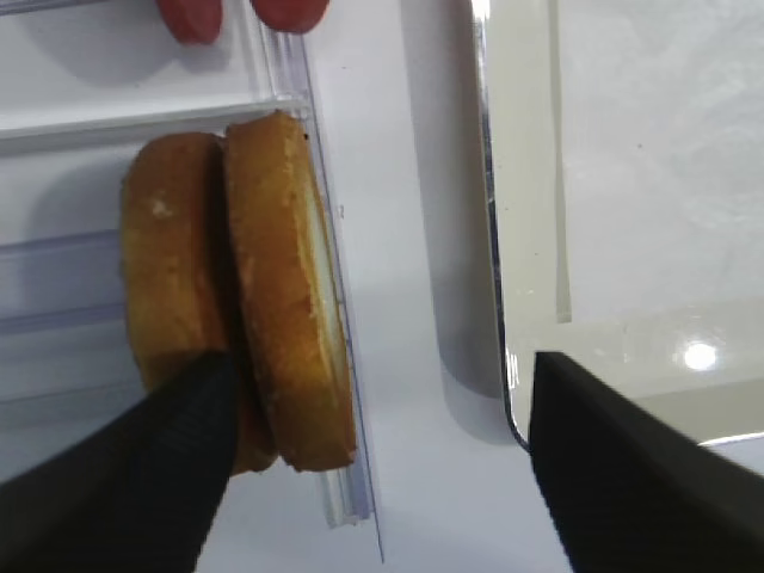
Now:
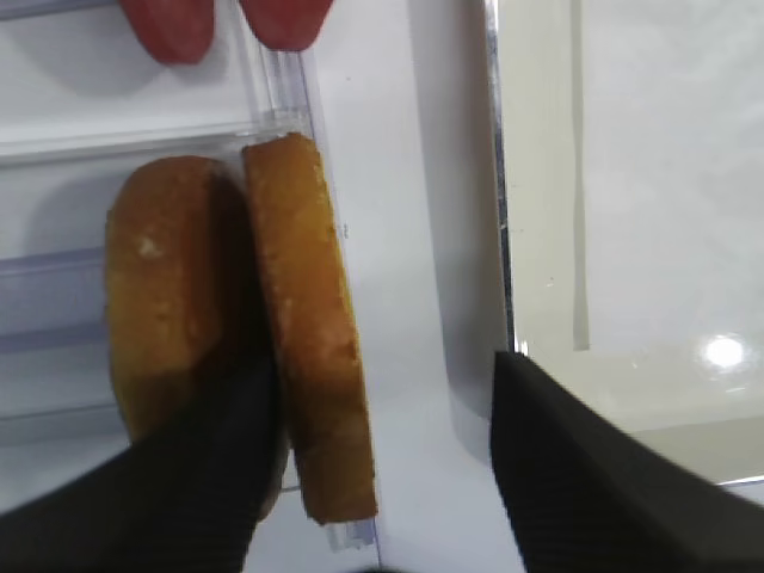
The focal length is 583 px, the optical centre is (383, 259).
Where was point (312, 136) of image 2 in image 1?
[310, 120]
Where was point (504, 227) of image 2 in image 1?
[491, 201]
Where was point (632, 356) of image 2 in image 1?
[611, 327]
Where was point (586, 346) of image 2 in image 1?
[569, 319]
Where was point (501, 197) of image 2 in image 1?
[489, 172]
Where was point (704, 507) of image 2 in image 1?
on the gripper
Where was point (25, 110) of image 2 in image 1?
[33, 98]
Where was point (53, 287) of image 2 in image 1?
[57, 272]
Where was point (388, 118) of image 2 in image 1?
[382, 104]
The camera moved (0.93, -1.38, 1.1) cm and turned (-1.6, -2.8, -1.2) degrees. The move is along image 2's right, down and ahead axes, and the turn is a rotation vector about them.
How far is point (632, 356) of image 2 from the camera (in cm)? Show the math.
Match in image 1: (611, 327)
Lens distortion: small
With the camera's turn undone = (611, 327) rotated by (1.6, 2.8, 1.2) degrees = (642, 317)
Parallax in y = 317 - 356 = -39 px
Pixels from centre = 317 - 259 = 58 px
Depth = (focal length * move down - pixels from centre * move ahead) / parallax = (583 * (-1.38) - 58 * 1.1) / (-39) = (-804.54 - 63.8) / (-39) = -868.34 / (-39) = 22.3 cm
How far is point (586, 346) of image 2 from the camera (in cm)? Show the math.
Match in image 1: (569, 319)
Lens distortion: small
With the camera's turn undone = (569, 319) rotated by (1.6, 2.8, 1.2) degrees = (599, 308)
Parallax in y = 308 - 346 = -38 px
Pixels from centre = 308 - 259 = 49 px
Depth = (focal length * move down - pixels from centre * move ahead) / parallax = (583 * (-1.38) - 49 * 1.1) / (-38) = (-804.54 - 53.9) / (-38) = -858.44 / (-38) = 22.6 cm
